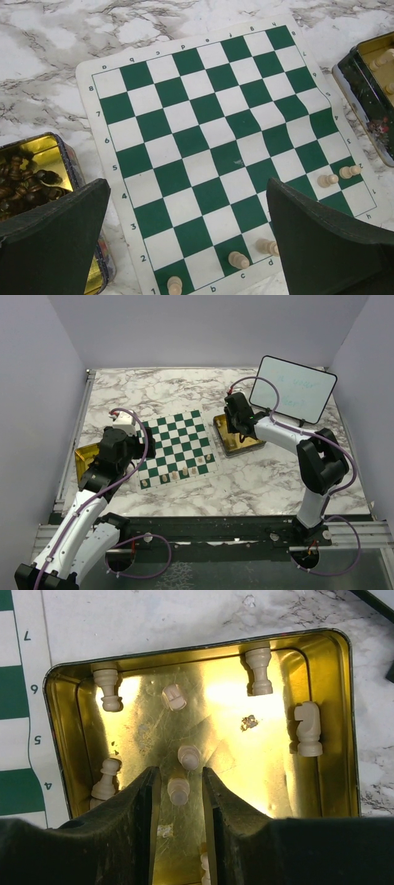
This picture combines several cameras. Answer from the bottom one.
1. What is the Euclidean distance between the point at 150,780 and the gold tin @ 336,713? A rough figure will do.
126 mm
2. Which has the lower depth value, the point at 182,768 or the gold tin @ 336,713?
the gold tin @ 336,713
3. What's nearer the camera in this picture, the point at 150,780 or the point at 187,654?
the point at 150,780
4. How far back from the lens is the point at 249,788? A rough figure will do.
206 mm
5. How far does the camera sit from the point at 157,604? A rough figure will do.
188 mm
